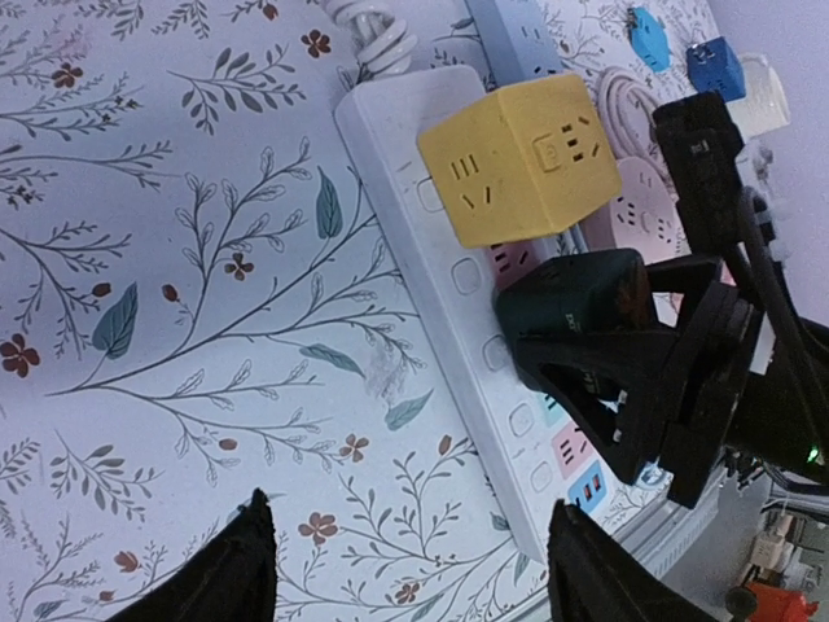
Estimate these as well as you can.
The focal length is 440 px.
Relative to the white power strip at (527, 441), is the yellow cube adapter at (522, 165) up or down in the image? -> up
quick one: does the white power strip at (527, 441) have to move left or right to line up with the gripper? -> left
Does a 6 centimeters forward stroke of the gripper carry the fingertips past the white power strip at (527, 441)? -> nope
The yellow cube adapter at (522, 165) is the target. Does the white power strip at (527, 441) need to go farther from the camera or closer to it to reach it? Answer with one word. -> closer
